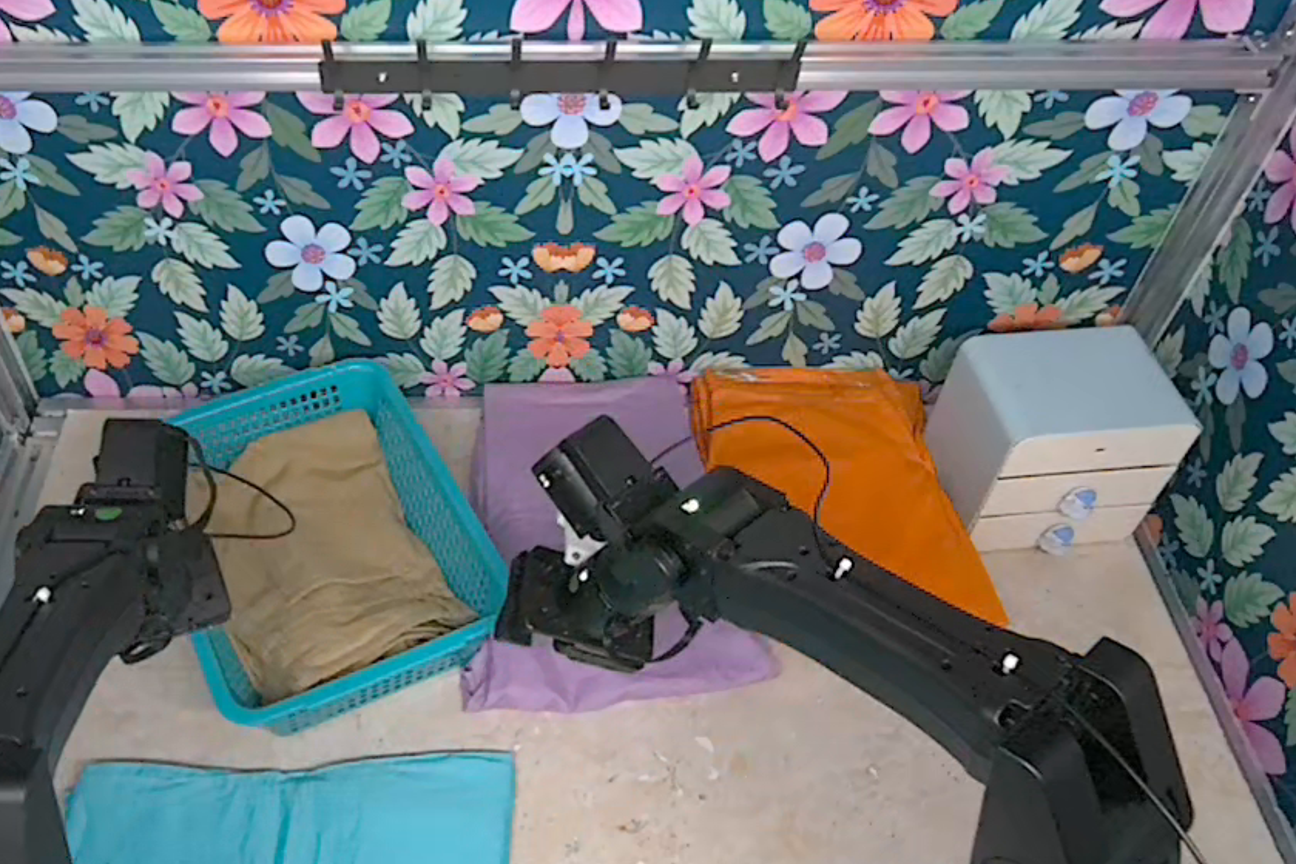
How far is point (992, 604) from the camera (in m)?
1.046
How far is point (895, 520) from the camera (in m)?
1.105
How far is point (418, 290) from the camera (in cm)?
116.4
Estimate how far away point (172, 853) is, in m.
0.895
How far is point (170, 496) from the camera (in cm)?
75.6
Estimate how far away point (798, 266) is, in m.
1.139
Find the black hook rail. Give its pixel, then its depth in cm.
(516, 76), 94.0 cm
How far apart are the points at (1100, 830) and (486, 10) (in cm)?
74.8
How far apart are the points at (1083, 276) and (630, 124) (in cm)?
50.3
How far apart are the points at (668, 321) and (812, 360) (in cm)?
17.3
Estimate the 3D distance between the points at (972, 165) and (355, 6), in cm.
57.7
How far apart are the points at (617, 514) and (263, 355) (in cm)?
63.4
